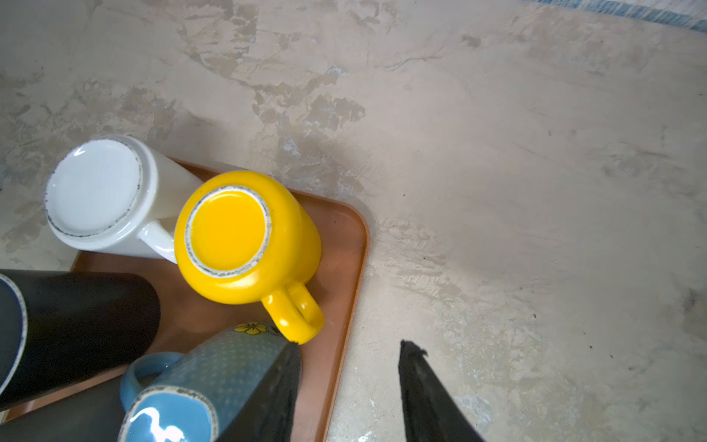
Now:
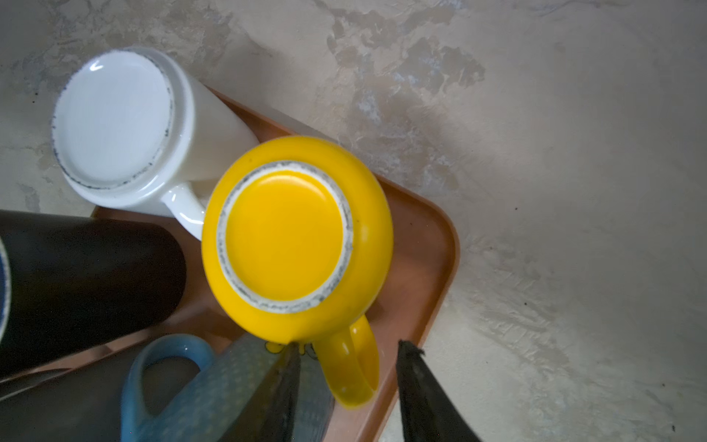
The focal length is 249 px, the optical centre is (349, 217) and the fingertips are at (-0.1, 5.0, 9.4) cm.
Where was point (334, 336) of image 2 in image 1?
[274, 290]
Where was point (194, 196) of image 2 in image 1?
[164, 229]
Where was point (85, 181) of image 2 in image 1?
[77, 233]
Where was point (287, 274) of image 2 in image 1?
[234, 251]
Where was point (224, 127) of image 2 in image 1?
[180, 180]
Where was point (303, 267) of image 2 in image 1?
[244, 244]
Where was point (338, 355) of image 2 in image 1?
[280, 303]
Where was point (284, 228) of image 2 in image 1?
[229, 224]
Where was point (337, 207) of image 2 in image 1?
[258, 205]
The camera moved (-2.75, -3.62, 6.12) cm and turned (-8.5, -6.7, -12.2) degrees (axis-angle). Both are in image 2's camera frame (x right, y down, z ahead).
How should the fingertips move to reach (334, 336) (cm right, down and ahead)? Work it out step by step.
Same point in image 1: (274, 290)
Lens distortion: small
Without the rotation = (274, 290) rotated by (8.5, 6.7, 12.2) degrees = (297, 237)
Parallax in y = 237 - 336 = -99 px
Pixels from centre = 237 - 217 = 20 px
Depth = (focal length * move down - pixels from centre * move ahead) / parallax = (249 * (-3.62) - 20 * 6.12) / (-99) = (-901.38 - 122.4) / (-99) = -1023.78 / (-99) = 10.3 cm
Right of the camera ≈ -0.6 cm
Down from the camera ≈ 4.6 cm
From the fingertips = (right, down, depth) - fingertips = (-0.6, 4.6, 10.3) - (-0.1, 5.0, 9.4) = (-0.5, -0.4, 0.9) cm
Between the fingers? maybe
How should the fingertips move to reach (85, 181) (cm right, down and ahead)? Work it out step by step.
Same point in image 1: (77, 233)
Lens distortion: small
Without the rotation = (77, 233) rotated by (8.5, 6.7, 12.2) degrees = (136, 147)
Parallax in x = 136 - 85 = 51 px
Pixels from centre = 136 - 349 = -213 px
Depth = (focal length * move right - pixels from centre * move ahead) / parallax = (249 * (-2.75) - (-213) * 6.12) / 51 = (-684.75 - (-1303.56)) / 51 = 618.81 / 51 = 12.1 cm
Right of the camera = (x - centre x) * depth / focal length = (85 - 349) * 12.1 / 249 = -12.8 cm
Down from the camera = (y - centre y) * depth / focal length = (181 - 217) * 12.1 / 249 = -1.7 cm
From the fingertips = (right, down, depth) - fingertips = (-12.8, -1.7, 12.1) - (-0.1, 5.0, 9.4) = (-12.7, -6.7, 2.7) cm
Between the fingers? no
